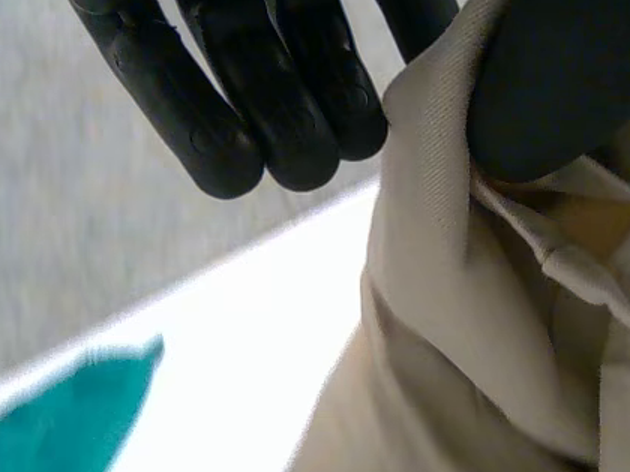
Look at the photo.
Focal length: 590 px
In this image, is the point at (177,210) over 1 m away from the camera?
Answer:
Nope
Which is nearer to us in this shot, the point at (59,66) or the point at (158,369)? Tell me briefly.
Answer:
The point at (158,369), by the look of it.
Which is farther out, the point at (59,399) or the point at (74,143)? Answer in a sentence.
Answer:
The point at (74,143) is more distant.
